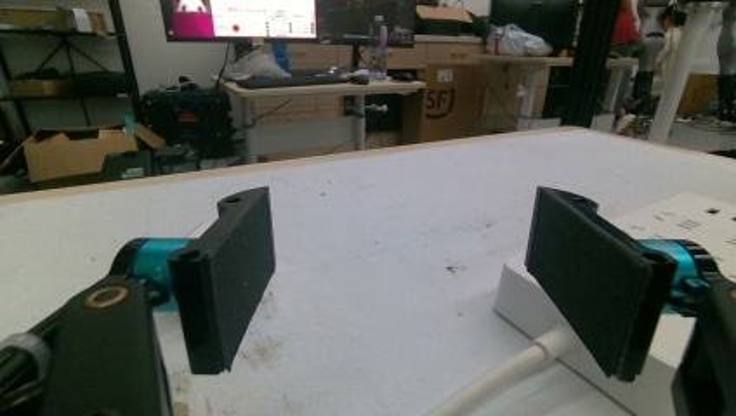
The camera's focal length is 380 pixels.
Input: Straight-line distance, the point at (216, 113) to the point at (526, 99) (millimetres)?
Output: approx 2045 mm
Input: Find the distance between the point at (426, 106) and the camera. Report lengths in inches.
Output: The camera is 102.0 in from the point at (426, 106).
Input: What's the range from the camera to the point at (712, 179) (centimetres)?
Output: The camera is 41.8 cm from the point at (712, 179).
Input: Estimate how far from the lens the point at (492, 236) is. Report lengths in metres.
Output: Looks like 0.285 m.
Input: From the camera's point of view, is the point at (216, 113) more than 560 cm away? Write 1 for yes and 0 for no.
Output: 0
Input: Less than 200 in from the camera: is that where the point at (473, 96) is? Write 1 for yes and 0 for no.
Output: 1
